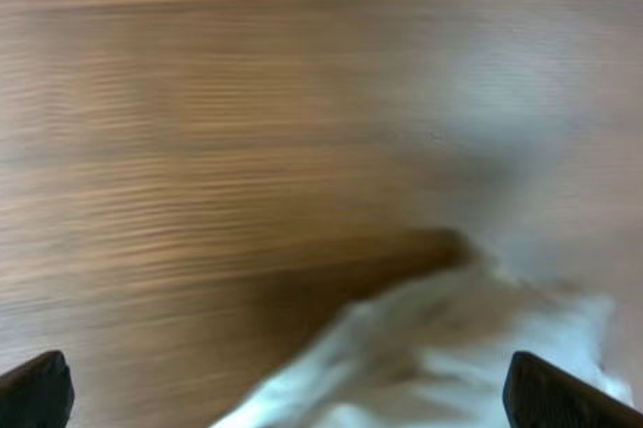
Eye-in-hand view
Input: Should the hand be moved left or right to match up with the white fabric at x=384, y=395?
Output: My answer: right.
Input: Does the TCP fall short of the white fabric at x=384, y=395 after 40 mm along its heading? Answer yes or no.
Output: yes
